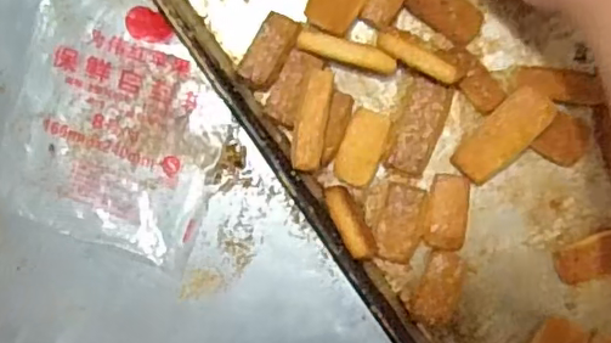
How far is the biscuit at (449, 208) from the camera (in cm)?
50.0
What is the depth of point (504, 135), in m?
0.475
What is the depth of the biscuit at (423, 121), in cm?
49.7
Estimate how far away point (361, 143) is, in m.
0.496
